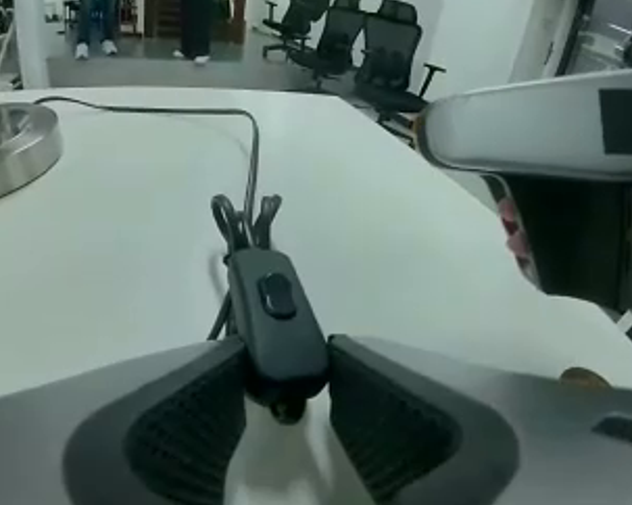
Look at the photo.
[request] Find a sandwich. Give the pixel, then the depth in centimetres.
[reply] sandwich not visible
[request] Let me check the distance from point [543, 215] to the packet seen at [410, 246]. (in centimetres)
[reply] not in the image
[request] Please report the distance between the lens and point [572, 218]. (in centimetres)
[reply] 11.0 cm
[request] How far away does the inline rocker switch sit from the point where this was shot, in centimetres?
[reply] 10.7 cm
